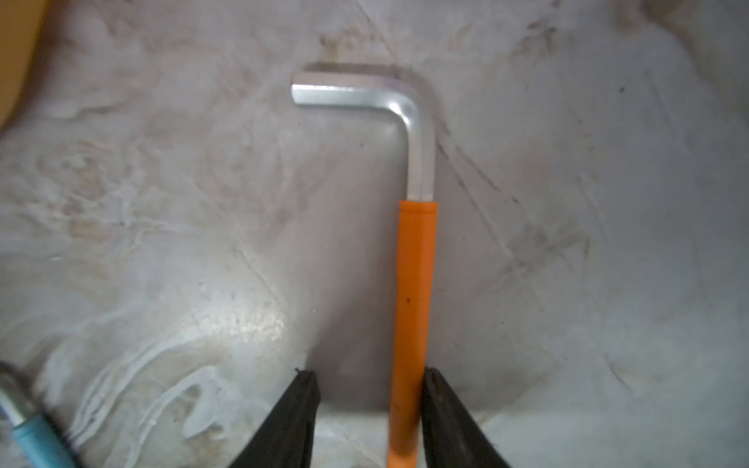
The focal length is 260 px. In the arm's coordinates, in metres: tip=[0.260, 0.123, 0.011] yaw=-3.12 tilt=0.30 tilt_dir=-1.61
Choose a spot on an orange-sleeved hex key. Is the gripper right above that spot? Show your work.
Orange-sleeved hex key: pixel (344, 90)
Spot straight below the gripper: (370, 379)
Error right in the picture: about -0.009 m
Error up in the picture: about 0.091 m
Picture right, in the arm's axes = (cos(yaw), sin(yaw)) = (cos(-3.12), sin(-3.12)) = (-1.000, -0.022)
Picture up, in the arm's axes = (-sin(yaw), cos(yaw)) = (0.022, -1.000)
Move = error right * picture right + error up * picture up = -0.009 * (-1.000, -0.022) + 0.091 * (0.022, -1.000) = (0.011, -0.091) m
Goal = tip + move = (0.260, 0.123) + (0.011, -0.091) = (0.271, 0.032) m
Distance to move = sqrt(0.011^2 + (-0.091)^2) = 0.092 m
Lined up (within 0.02 m)? 0.092 >= 0.02, so no
